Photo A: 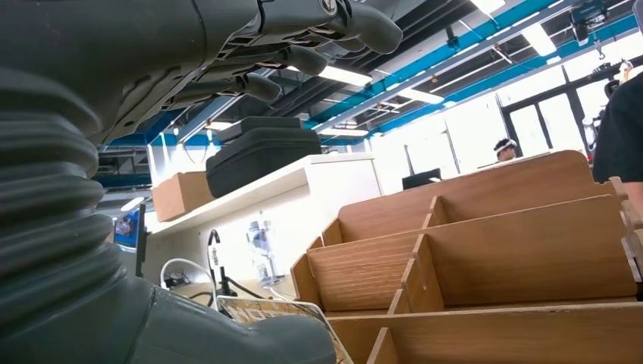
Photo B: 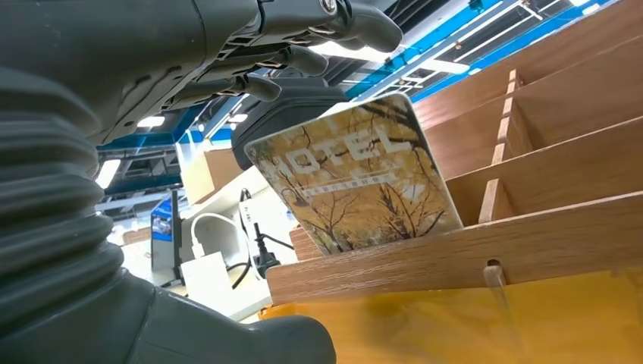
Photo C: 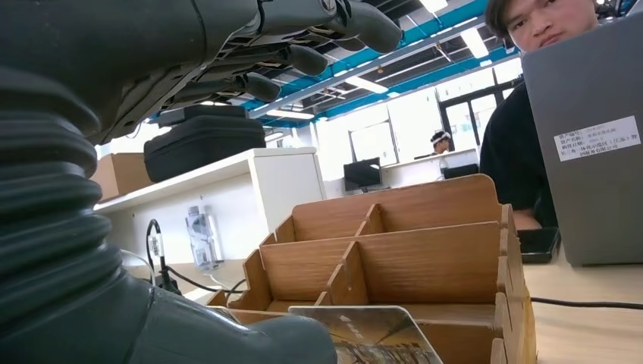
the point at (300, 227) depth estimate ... 0.34 meters.
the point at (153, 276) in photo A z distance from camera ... 1.35 meters.
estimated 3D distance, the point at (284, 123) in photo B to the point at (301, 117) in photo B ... 0.04 meters.
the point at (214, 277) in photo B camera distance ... 0.41 meters.
